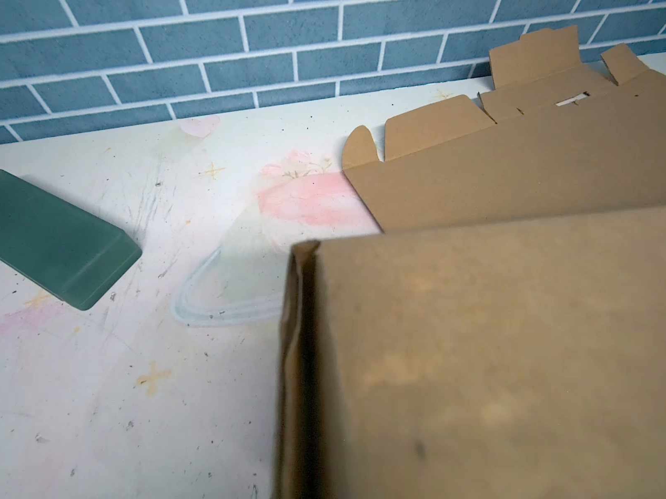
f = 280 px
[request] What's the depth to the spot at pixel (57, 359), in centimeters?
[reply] 19.5 cm
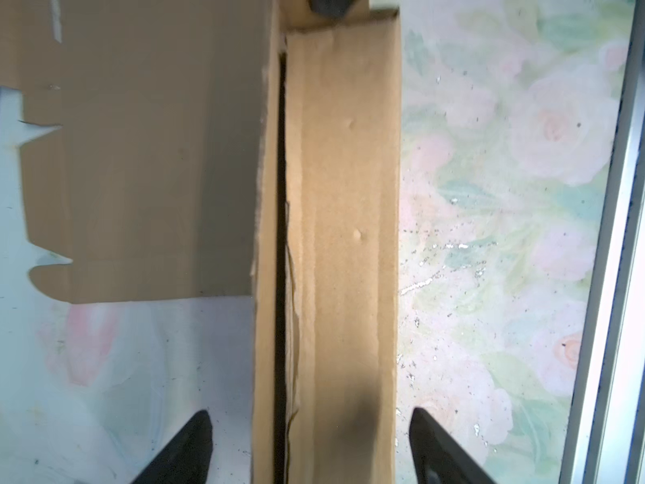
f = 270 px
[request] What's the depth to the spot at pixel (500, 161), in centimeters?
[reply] 26.8 cm
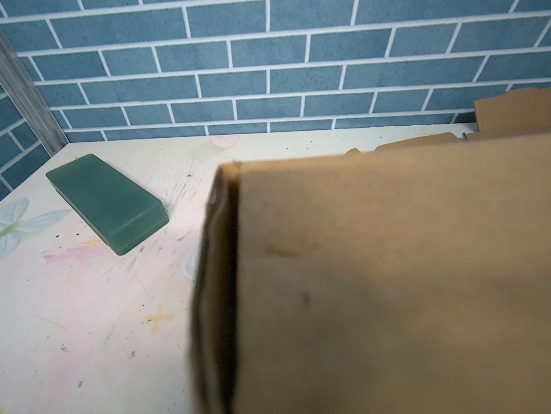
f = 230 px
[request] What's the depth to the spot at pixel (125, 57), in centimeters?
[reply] 38.6 cm
